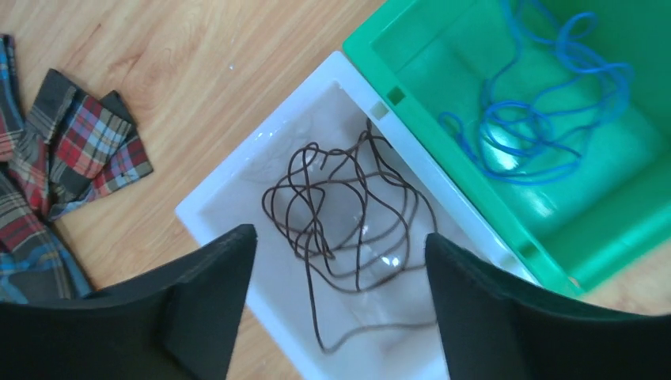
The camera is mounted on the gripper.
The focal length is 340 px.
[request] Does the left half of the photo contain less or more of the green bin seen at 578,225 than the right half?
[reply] less
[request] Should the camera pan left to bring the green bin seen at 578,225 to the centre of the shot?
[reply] no
